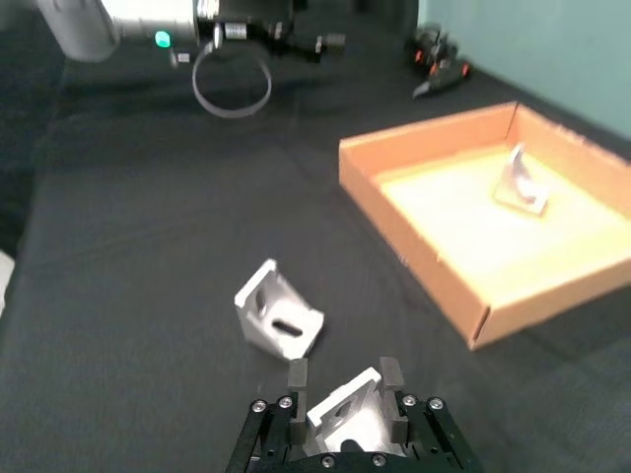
Which sits closer to the camera, the point at 469,309 or the point at 574,55, in this frame? Answer: the point at 469,309
how about the point at 125,144, is it farther than 100 cm from the camera
(yes/no) Answer: no
How far does the point at 608,417 lie from the point of view of this shot in centimetres? Round it. Answer: 21 cm
Estimate how far from the lens the point at 535,189 is. Report lengths in centimetres. Round it. Answer: 33 cm
Depth-wise, which is further back, the point at 215,405 or the point at 390,188? Answer: the point at 390,188
So how far is the point at 535,189 from the point at 469,309 in centimetres? Round it. Answer: 17 cm
